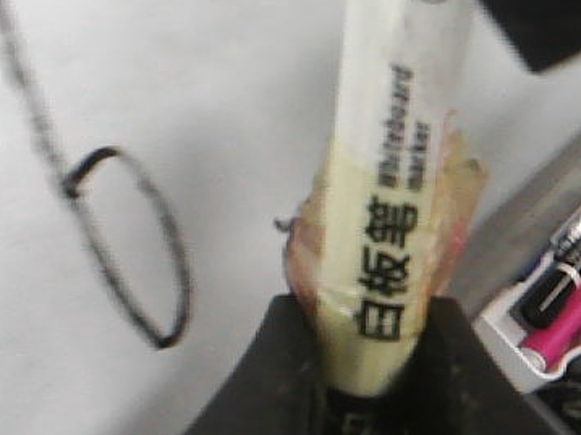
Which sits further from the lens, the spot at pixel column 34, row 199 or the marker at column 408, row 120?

I think the spot at pixel column 34, row 199.

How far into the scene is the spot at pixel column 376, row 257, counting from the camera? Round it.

About 10 centimetres from the camera.

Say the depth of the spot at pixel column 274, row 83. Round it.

19 centimetres, roughly.

